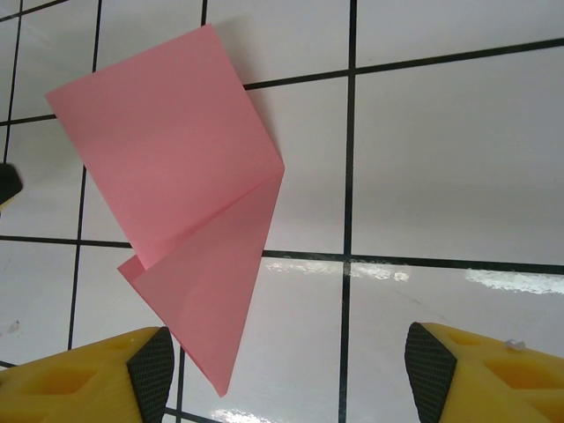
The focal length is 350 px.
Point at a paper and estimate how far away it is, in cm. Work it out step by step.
Pixel: (165, 129)
Edges: (133, 56), (244, 319)
Apparent size = sqrt((244 - 133)^2 + (319 - 56)^2) = 285 px
Actual size ≈ 15.5 cm
Distance = focal length * actual size / apparent size = 350 * 15.5 / 285 = 19.0 cm
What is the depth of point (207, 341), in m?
0.187
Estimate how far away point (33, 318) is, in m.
0.268
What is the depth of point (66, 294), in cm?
25.6
